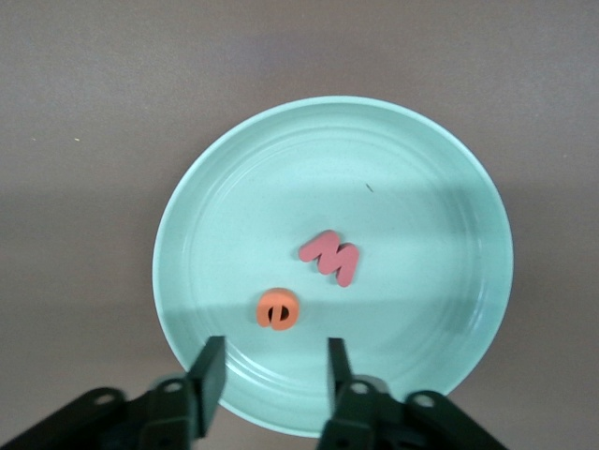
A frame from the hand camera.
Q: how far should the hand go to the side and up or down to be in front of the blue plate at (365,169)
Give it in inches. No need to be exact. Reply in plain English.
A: 2 in to the right and 3 in up, then it's aligned.
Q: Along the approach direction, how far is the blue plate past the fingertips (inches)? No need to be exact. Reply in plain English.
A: 2 in in the pointing direction.
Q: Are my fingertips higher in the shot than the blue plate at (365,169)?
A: No.
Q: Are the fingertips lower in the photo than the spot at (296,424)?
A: No.
